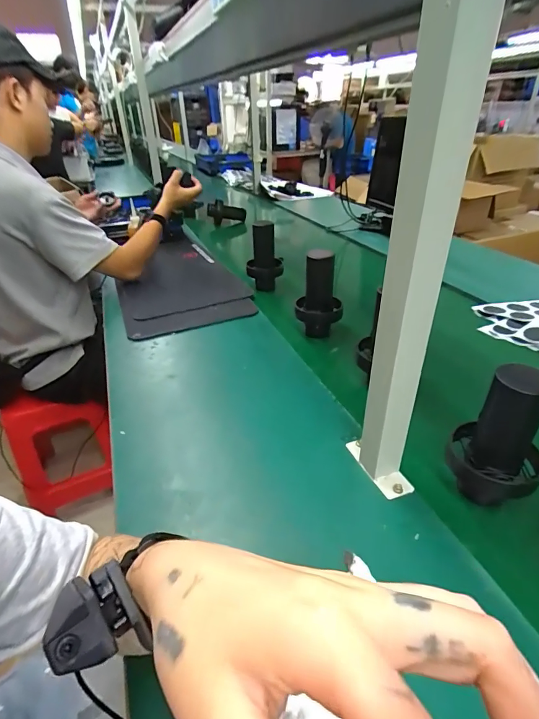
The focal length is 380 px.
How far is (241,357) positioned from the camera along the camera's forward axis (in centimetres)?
75.5

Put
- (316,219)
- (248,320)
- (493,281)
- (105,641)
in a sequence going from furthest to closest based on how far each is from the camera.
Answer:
(316,219)
(493,281)
(248,320)
(105,641)

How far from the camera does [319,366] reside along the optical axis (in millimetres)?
778

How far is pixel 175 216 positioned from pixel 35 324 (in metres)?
0.642

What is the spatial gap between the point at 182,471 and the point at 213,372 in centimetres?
23.4

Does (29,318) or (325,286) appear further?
(29,318)

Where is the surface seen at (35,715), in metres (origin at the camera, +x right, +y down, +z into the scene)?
(-0.220, 0.335, 0.362)

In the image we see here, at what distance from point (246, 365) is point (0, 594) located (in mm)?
525

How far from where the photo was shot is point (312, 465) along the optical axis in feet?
1.804

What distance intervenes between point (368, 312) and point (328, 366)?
404 mm

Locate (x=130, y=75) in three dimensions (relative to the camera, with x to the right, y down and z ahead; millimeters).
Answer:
(-657, -1342, 1817)

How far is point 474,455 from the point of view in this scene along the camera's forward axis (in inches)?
17.66

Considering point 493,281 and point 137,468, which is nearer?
point 137,468

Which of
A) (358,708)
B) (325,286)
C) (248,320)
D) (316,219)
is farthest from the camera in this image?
(316,219)

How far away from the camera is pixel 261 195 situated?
6.449 feet

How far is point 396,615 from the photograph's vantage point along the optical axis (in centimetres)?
12.9

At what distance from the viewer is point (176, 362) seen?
2.461 ft

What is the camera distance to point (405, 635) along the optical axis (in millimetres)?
126

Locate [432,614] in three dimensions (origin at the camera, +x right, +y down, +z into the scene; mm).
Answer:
(54, 84, 127)

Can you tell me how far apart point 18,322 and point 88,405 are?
0.286 metres

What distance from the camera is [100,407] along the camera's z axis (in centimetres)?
109.2

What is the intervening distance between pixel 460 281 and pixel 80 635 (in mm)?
1186
